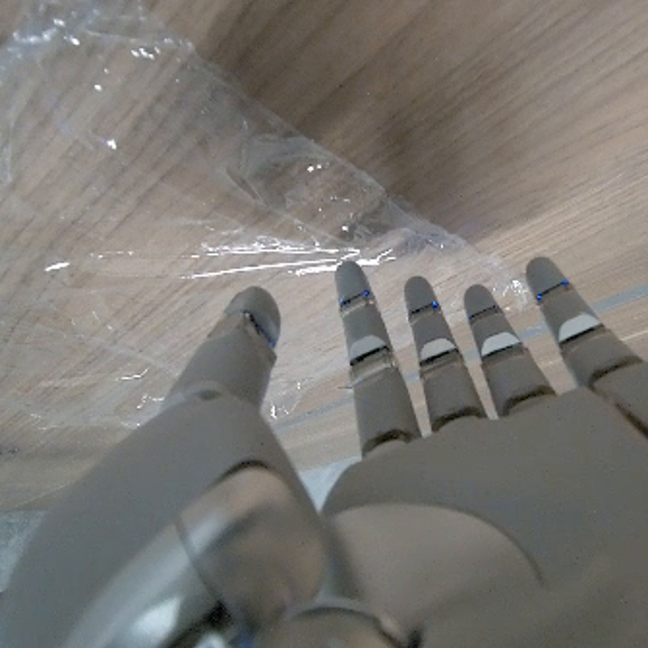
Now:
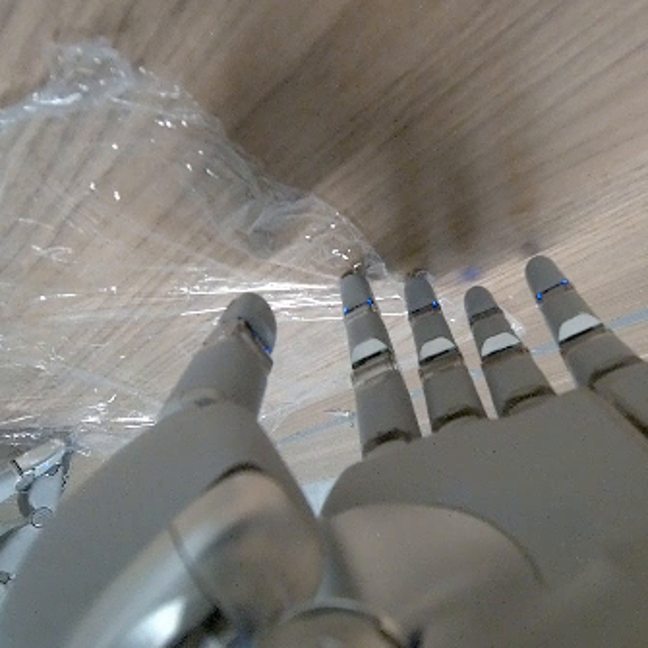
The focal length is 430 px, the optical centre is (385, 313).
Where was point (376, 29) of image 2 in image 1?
[443, 26]
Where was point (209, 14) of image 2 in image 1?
[311, 10]
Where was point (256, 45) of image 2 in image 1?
[343, 37]
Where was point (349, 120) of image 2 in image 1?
[408, 103]
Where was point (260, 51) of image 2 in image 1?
[345, 42]
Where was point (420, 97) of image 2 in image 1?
[471, 84]
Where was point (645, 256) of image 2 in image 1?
[645, 233]
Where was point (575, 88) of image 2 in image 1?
[599, 78]
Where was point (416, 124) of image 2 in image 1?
[464, 108]
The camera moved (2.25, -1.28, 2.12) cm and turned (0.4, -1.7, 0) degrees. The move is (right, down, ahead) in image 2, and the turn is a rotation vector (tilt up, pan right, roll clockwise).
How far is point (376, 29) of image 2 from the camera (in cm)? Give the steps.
Same point in image 1: (443, 26)
Lens distortion: small, but non-square pixels can throw off triangulation
Depth ≈ 10.3 cm
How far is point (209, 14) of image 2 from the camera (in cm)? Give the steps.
Same point in image 1: (311, 10)
Lens distortion: small, but non-square pixels can throw off triangulation
Depth ≈ 9.6 cm
